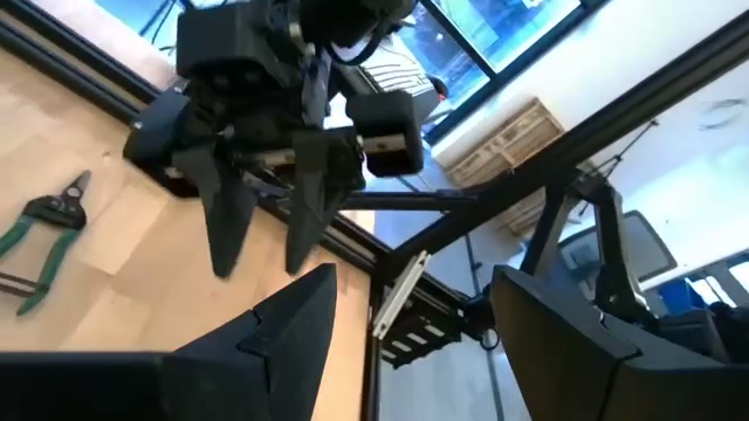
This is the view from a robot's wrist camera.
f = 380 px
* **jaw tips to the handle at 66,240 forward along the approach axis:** 9.1 inches
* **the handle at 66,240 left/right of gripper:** left
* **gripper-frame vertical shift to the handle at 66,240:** 3.6 inches down
